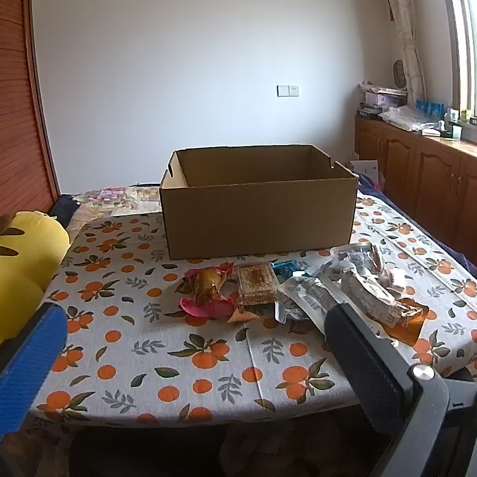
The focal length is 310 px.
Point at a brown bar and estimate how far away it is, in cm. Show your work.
Pixel: (255, 284)
Edges: (238, 286), (278, 281)
Size in the image = √((278 − 238)² + (286 − 281)²) = 40 px
True size ≈ 5.3 cm
Depth = focal length × true size / size in the image = 310 × 5.3 / 40 = 41.1 cm
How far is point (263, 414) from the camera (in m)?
0.24
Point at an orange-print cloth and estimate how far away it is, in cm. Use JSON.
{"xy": [150, 352], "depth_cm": 32.2}
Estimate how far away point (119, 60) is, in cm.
195.9
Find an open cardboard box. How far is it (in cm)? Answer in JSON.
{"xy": [258, 211], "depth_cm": 45.0}
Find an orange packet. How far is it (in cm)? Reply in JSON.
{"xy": [396, 317], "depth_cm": 30.1}
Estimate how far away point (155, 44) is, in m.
1.93
